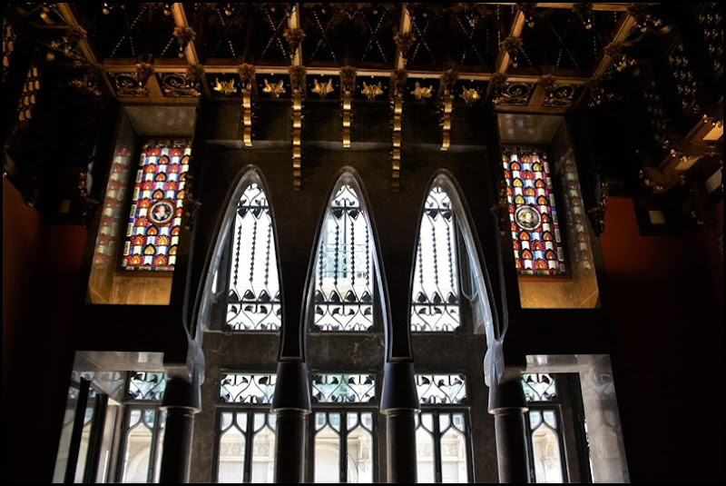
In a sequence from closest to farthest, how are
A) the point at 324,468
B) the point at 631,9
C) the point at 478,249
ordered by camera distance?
the point at 631,9, the point at 478,249, the point at 324,468

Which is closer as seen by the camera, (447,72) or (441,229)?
(447,72)

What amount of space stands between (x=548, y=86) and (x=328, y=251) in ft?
15.9

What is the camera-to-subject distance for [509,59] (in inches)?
269

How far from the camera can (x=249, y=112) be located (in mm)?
7203

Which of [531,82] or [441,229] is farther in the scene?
[441,229]

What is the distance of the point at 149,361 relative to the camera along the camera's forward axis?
6.73m

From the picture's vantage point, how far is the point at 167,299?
295 inches

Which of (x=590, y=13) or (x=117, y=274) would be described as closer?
(x=590, y=13)

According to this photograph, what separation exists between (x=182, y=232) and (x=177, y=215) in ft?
2.15

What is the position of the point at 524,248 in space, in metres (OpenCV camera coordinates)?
(2.02, 0.07, 7.77)

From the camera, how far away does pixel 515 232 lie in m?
7.80

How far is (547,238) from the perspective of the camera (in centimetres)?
784

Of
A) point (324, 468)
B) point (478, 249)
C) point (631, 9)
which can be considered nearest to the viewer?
point (631, 9)

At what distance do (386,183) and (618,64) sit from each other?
2.89m

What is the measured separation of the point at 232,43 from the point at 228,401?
5238 millimetres

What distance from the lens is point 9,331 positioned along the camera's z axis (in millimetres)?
6219

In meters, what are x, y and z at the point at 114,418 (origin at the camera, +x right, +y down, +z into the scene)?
(-3.71, 2.62, 9.30)

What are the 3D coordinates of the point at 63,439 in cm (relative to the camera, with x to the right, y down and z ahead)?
(-304, 199, 630)

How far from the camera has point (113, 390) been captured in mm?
8617

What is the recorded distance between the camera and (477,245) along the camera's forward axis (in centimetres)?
737

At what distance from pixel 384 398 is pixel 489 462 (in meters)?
3.41

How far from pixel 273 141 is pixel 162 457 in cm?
373
